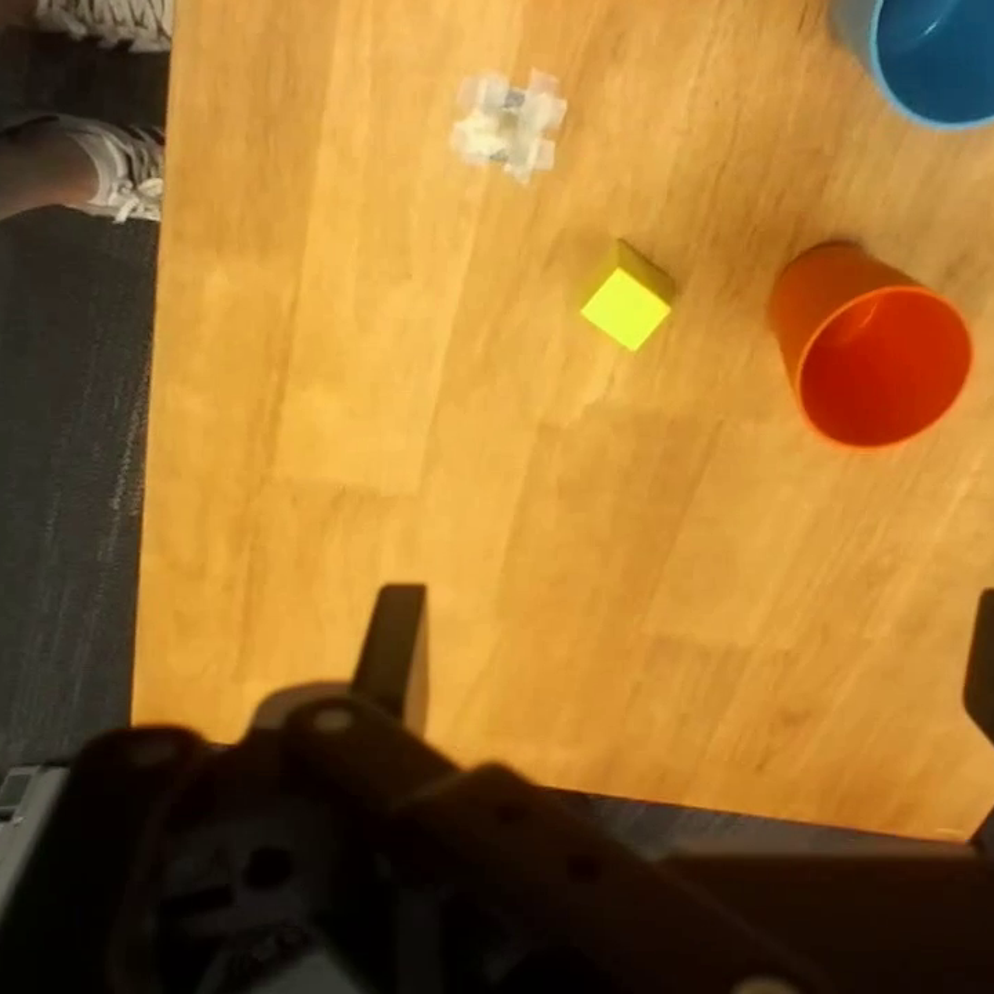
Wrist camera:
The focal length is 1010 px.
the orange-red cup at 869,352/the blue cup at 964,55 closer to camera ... The blue cup
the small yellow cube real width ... 3.6 cm
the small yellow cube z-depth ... 47.0 cm
